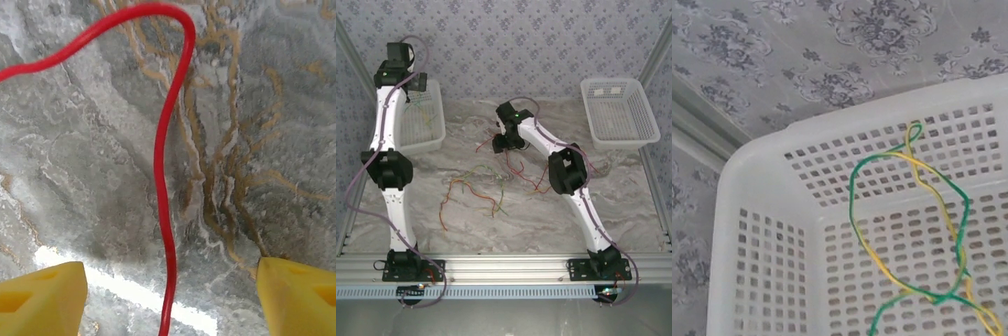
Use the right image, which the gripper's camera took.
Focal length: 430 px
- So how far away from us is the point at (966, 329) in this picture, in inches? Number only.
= 12.9
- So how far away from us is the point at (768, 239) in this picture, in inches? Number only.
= 14.0
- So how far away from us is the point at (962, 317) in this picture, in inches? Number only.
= 13.0
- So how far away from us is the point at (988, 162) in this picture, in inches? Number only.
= 13.4
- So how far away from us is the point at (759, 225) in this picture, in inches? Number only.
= 13.9
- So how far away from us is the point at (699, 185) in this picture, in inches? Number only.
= 16.7
